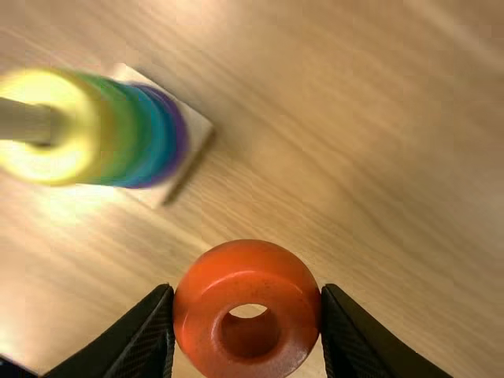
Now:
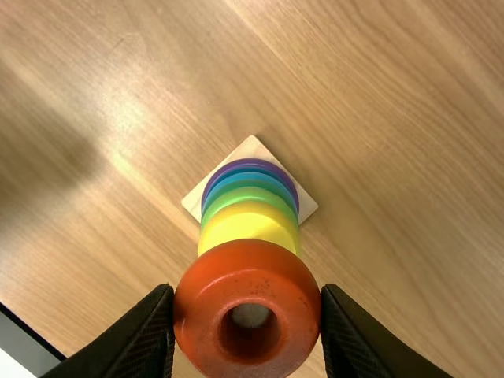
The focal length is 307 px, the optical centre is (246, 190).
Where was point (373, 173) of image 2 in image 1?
[269, 81]
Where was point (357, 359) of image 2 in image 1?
on the gripper
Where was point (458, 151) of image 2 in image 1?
[354, 37]
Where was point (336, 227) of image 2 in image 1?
[246, 148]
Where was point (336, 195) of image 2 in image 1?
[236, 113]
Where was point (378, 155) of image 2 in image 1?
[269, 60]
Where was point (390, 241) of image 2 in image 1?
[309, 151]
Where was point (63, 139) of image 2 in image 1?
out of view
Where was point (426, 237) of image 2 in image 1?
[346, 138]
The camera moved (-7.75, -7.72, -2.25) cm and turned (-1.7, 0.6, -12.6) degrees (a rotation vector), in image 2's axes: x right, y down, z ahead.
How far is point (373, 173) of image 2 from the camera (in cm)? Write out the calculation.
In image 1: (269, 81)
Lens distortion: small
With the camera's turn undone = (269, 81) rotated by (1.7, -0.6, 12.6) degrees = (290, 78)
Parallax in y = 78 - 173 = -95 px
Pixels from centre = 78 - 190 = -112 px
Depth = (focal length × move down - pixels from centre × move ahead) / parallax = (307 × (-7.72) - (-112) × (-2.25)) / (-95) = (-2370.04 - 252) / (-95) = -2622.04 / (-95) = 27.6 cm
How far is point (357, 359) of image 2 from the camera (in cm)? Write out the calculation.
In image 1: it moves with the camera, so can't triangulate
Depth ≈ 6.5 cm
